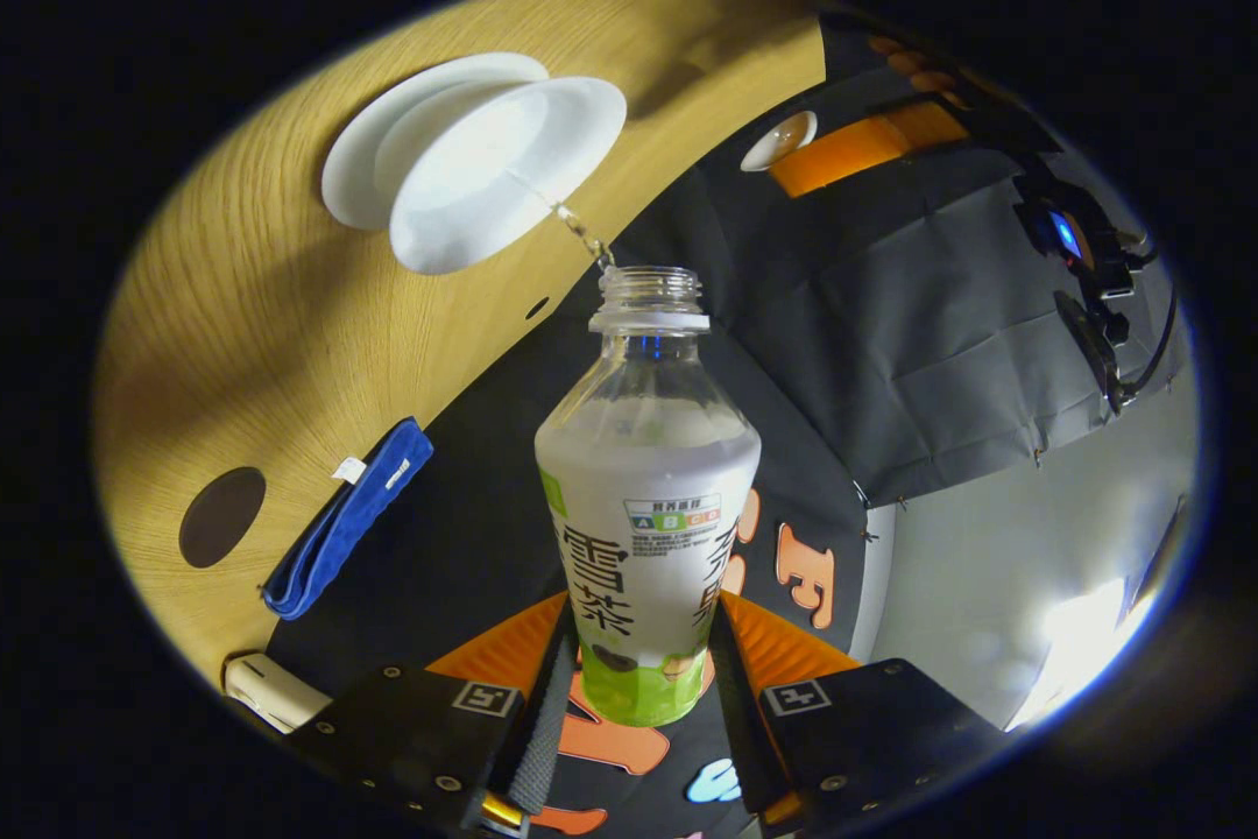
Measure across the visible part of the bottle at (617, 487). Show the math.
Real span ≈ 5.1 cm
Endpoints: (539, 468), (738, 518)
Apparent span = √((738 − 539)² + (518 − 468)²) = 205 px
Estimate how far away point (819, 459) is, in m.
1.033
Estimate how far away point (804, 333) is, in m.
0.902
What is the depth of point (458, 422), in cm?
53.7
